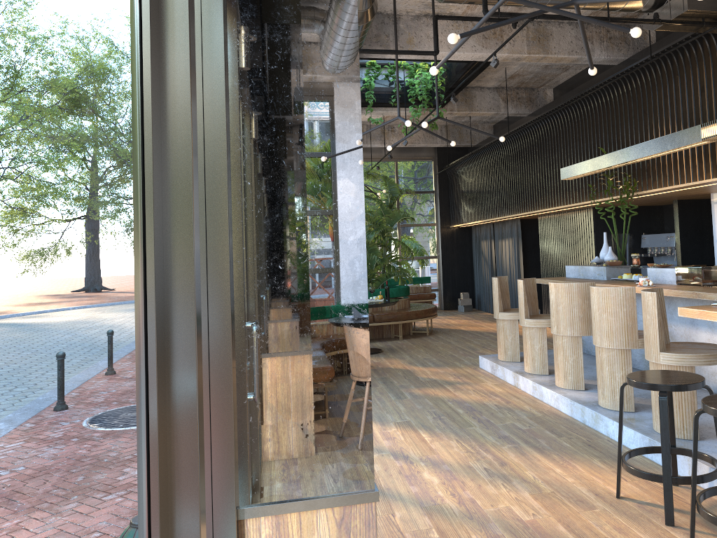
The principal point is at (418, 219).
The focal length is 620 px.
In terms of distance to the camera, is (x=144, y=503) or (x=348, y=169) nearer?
(x=144, y=503)

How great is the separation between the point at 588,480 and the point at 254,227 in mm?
3042

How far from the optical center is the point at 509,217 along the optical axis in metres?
11.6

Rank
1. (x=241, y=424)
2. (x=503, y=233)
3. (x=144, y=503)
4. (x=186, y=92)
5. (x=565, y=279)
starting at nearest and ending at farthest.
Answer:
(x=144, y=503), (x=186, y=92), (x=241, y=424), (x=565, y=279), (x=503, y=233)

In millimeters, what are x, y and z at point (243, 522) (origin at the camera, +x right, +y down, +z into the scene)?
(-476, 831, 1702)

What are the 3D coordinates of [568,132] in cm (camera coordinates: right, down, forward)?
(222, -128, 914)

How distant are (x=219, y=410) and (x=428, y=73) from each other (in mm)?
9212

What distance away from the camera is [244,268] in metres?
1.75

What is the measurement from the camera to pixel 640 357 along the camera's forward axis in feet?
21.0

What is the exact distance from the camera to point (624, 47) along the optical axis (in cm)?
849

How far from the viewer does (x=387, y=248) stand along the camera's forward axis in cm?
1150

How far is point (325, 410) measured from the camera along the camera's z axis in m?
1.77

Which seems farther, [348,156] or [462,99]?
[462,99]

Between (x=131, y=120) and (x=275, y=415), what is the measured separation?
1.14m

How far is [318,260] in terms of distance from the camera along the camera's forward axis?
1.79 metres

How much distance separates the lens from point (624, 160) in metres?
6.59

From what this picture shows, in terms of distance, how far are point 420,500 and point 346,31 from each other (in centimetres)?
286

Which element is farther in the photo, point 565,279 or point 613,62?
point 613,62

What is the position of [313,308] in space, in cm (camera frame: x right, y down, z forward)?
(-30, 26, 178)

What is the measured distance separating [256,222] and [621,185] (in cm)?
678

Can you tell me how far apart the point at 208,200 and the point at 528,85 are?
1048cm

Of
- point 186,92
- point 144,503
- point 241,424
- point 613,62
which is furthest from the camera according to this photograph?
point 613,62

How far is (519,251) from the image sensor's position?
12.3 metres
